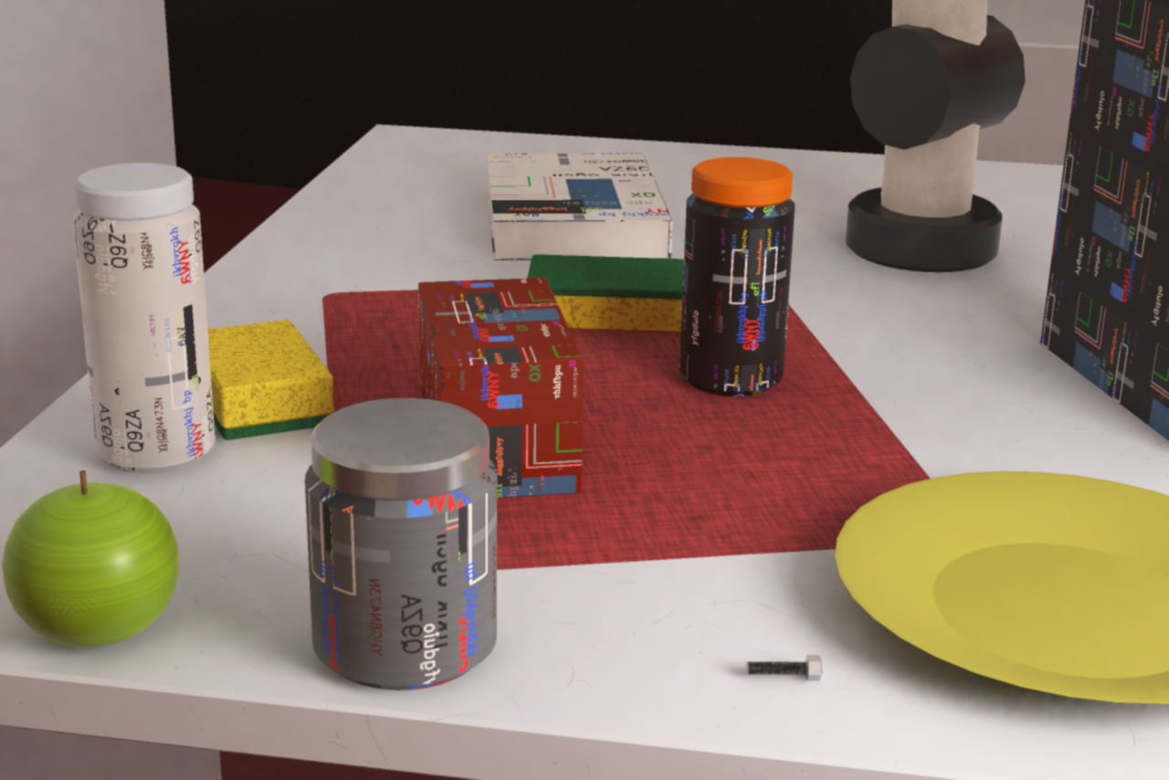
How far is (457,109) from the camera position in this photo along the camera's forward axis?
4330 mm

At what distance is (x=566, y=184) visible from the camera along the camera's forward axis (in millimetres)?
1308

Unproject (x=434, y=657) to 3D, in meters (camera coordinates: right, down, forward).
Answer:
(-0.061, 0.109, 0.693)

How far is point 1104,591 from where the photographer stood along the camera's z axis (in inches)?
30.79

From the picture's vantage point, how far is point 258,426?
93.1cm

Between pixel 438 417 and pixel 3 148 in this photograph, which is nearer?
pixel 438 417

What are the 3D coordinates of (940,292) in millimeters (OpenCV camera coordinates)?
(247, -67, 1181)

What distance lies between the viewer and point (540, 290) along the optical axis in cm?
93.9

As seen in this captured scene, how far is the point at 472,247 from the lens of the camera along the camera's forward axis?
1.255m

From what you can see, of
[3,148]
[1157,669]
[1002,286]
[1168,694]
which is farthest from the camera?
[3,148]

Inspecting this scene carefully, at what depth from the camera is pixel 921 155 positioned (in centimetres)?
121.1

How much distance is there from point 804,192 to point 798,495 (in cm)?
57.9

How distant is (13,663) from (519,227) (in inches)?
23.15

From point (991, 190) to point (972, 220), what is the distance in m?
0.219

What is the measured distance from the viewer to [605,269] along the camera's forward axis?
43.99 inches

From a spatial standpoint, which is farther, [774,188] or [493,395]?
[774,188]

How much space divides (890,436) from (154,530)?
42.4 cm
